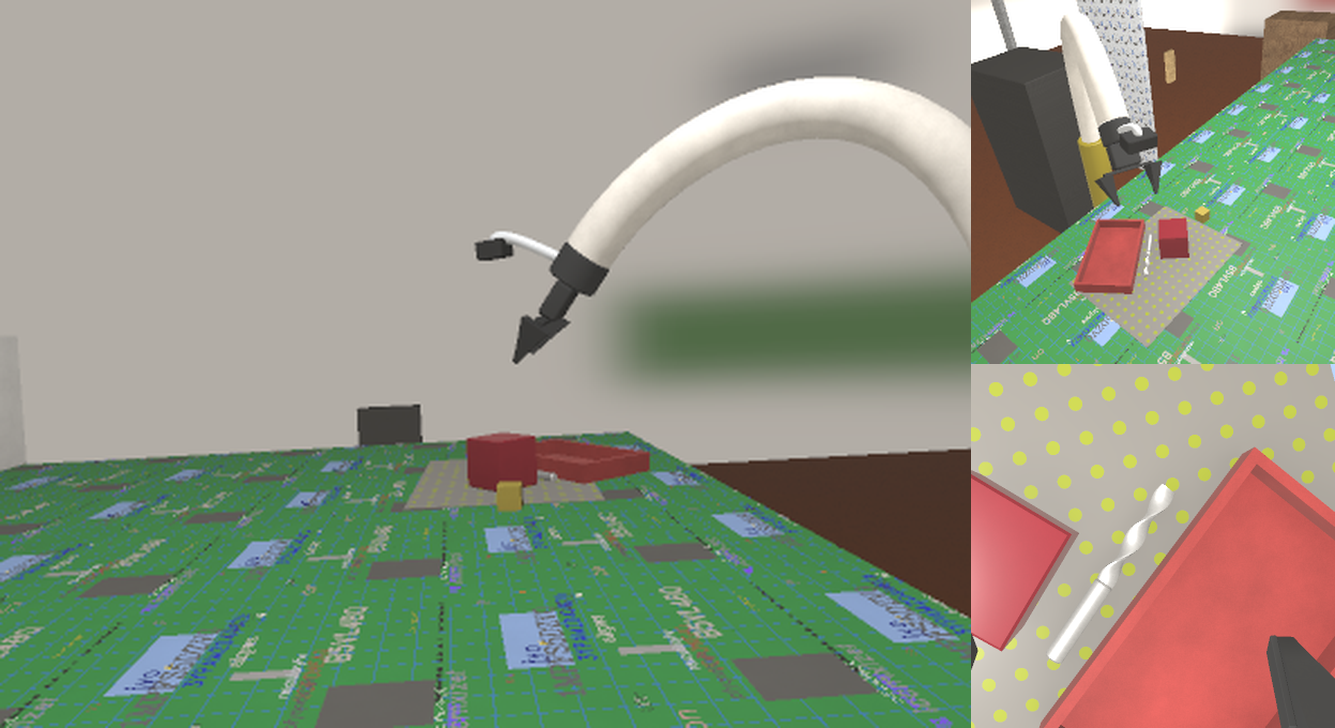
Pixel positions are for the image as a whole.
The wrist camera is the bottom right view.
How far is it from the spot at (1264, 490) over to the cube at (978, 556)?
Answer:
Measured in 3D, the distance from the spot at (1264, 490) to the cube at (978, 556) is 6.1 inches.
I need the actual distance from the tray at (1207, 648) to the spot at (1079, 392), not the on-screen one.
Answer:
From the tray at (1207, 648) to the spot at (1079, 392) it is 6.1 inches.
Depth comparison between the cube at (978, 556) and the tray at (1207, 648): which is farther?
Answer:
Between the cube at (978, 556) and the tray at (1207, 648), the more distant from the lens is the tray.
What's the depth of the spot at (993, 517) in this frame?
Answer:
From where the picture was taken, the spot at (993, 517) is about 8.3 inches away.
The spot at (999, 595) is how far from the camera?
Answer:
Along the camera's viewing axis, the spot at (999, 595) is 8.4 inches out.
